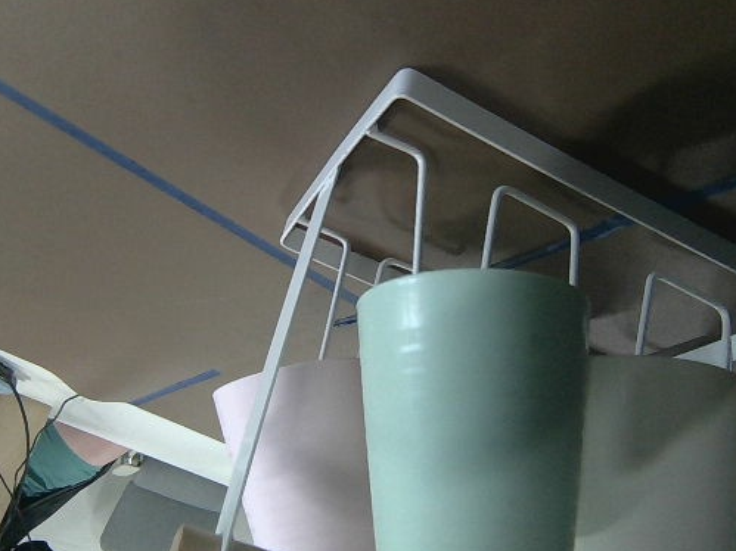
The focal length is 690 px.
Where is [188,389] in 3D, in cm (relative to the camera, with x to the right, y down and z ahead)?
(-16.6, 10.6, 63.0)

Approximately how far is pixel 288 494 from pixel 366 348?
0.094 m

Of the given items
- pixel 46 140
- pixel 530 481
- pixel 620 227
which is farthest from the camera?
pixel 46 140

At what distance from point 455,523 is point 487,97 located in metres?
0.152

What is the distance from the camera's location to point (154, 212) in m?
0.376

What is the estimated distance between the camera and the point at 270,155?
0.312 meters

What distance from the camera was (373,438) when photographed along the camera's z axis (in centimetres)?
21.1

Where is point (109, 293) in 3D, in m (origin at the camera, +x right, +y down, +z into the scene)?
(-0.183, 0.013, 0.482)

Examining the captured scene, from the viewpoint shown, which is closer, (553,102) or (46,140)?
(553,102)

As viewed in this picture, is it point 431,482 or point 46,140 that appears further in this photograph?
point 46,140

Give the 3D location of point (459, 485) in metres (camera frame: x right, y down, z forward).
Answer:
(0.025, 0.057, 0.188)

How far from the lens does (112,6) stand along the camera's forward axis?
0.843 feet

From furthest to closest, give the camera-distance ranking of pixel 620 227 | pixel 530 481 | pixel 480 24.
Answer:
pixel 620 227
pixel 480 24
pixel 530 481

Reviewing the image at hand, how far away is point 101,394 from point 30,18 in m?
0.501

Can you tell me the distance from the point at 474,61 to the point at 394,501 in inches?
5.95

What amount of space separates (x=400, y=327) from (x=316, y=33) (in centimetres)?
11.5

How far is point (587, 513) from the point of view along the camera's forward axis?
8.66 inches

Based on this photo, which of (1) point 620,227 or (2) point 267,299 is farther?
(2) point 267,299

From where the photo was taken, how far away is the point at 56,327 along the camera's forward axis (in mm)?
563

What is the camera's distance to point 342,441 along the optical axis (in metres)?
0.284

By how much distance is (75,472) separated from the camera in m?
1.448

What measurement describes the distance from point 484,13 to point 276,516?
20.7 cm

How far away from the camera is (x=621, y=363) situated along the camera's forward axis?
22.7cm
